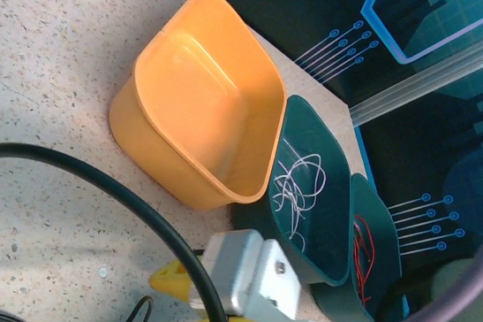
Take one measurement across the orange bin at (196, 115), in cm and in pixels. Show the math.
Actual size ≈ 16.4 cm
Opposite edges: (144, 50), (272, 162)
Size in the image = √((272 - 144)² + (162 - 50)²) = 170 px
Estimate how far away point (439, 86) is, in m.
0.757
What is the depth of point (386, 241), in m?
0.593
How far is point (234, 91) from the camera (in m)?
0.465
